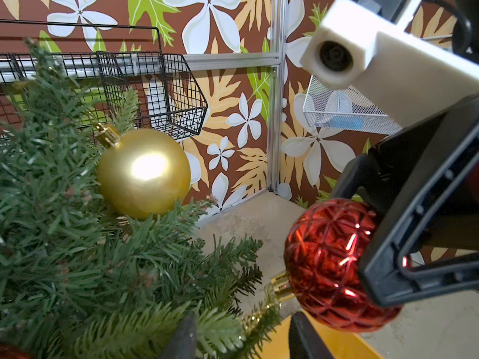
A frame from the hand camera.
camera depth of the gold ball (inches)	5.6
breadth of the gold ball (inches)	2.1
